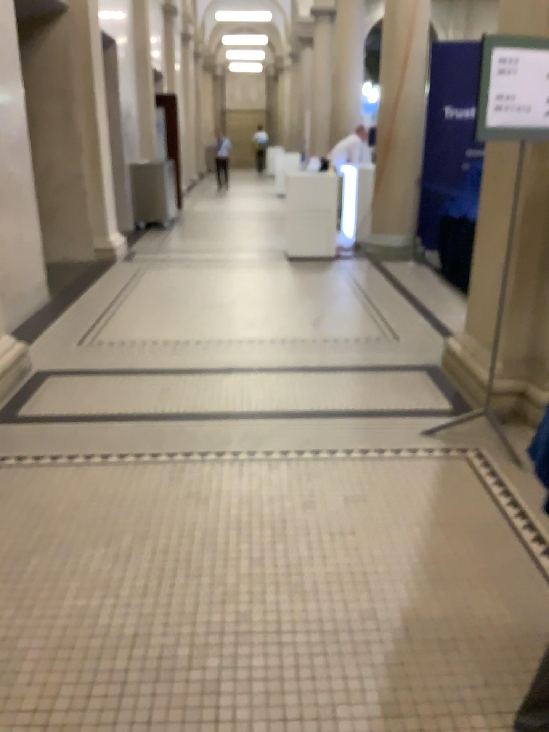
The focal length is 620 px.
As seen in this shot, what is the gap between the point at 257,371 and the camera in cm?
401

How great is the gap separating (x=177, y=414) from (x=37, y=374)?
1.12 metres

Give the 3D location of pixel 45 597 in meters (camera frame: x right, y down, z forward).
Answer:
(-0.75, 0.79, 2.04)

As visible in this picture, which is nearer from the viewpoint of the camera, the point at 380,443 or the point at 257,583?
the point at 257,583

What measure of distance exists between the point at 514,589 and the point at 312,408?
159cm

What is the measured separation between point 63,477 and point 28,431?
55 centimetres

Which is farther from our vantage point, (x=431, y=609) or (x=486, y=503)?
(x=486, y=503)

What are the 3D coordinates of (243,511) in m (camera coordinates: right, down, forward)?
(-0.12, 0.62, 2.51)

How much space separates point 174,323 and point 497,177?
2851 mm

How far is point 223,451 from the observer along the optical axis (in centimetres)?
299

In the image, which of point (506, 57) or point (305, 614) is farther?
point (506, 57)

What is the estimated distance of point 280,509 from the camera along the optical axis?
2.53 metres

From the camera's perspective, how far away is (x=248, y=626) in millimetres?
1920

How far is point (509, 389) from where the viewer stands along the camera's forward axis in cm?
336

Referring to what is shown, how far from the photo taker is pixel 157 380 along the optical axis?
3865mm

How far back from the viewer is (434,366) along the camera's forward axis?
4082 millimetres

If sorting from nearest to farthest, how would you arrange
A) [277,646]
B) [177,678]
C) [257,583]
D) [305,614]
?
[177,678]
[277,646]
[305,614]
[257,583]

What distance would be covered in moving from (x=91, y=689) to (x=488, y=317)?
2506 millimetres

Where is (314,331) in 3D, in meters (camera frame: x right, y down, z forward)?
(0.32, -0.20, 4.76)

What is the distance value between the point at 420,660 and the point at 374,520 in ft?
2.27

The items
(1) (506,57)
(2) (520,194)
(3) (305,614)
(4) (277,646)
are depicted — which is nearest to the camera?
(4) (277,646)

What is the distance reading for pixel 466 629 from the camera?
1.91 metres

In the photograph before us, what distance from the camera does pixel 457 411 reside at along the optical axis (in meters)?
3.38
